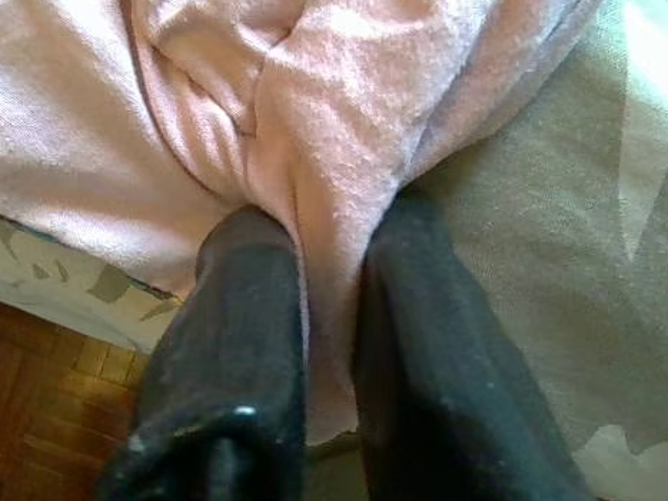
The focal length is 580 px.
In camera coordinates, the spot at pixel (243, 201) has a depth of 0.090 m.
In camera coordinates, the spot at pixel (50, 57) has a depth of 0.091 m.
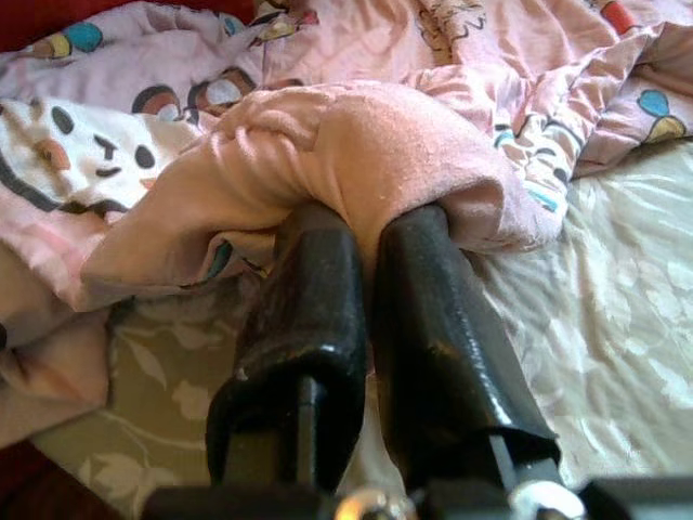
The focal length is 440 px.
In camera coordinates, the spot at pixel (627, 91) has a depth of 0.500 m.
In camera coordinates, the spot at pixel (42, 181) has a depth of 0.302 m.
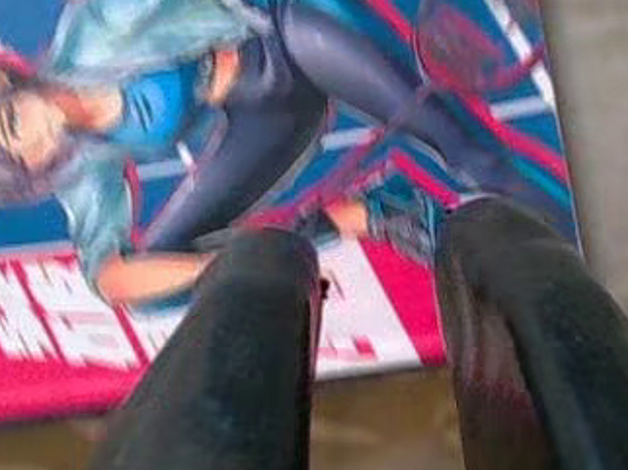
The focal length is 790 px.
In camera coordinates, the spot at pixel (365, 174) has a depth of 0.233 m.
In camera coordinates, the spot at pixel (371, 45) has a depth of 0.239 m.
